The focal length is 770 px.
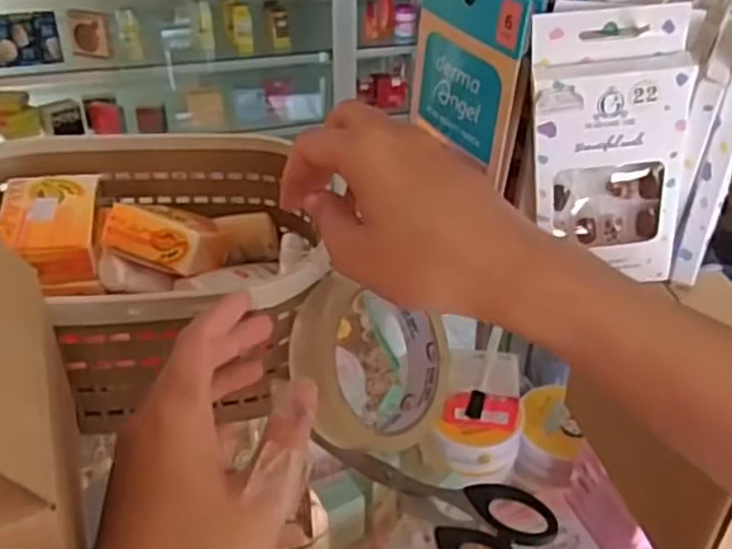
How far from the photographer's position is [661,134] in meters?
0.339

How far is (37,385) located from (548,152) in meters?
0.231

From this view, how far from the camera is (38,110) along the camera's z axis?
5.705 ft

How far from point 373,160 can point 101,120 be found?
1.649 metres

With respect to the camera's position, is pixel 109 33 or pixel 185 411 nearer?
pixel 185 411

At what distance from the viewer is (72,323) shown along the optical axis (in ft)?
1.198

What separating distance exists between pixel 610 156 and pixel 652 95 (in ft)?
0.110

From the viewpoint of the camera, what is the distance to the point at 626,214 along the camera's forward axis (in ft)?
1.223

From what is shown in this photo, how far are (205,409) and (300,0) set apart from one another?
6.550 feet

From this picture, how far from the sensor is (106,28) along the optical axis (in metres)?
1.654

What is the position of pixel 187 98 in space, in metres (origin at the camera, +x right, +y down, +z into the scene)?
(-0.627, -0.627, 2.761)

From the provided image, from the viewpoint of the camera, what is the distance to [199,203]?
1.648 ft

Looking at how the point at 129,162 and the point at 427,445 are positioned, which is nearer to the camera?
the point at 129,162

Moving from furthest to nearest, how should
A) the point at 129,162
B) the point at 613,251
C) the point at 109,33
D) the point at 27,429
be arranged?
1. the point at 109,33
2. the point at 129,162
3. the point at 613,251
4. the point at 27,429

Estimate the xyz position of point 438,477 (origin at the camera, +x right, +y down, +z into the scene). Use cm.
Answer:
(5.7, 15.8, 59.9)

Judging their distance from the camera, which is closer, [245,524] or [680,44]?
[245,524]

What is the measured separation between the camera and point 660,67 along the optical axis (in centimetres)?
33.1

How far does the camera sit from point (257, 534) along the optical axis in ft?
0.904

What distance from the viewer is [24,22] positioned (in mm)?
1606

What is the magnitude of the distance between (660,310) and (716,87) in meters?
0.137

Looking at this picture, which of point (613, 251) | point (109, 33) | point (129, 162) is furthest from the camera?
point (109, 33)

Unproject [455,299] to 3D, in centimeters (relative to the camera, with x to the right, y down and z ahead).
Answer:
(3.4, 0.9, 28.3)

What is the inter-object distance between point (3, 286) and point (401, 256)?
15.0 centimetres
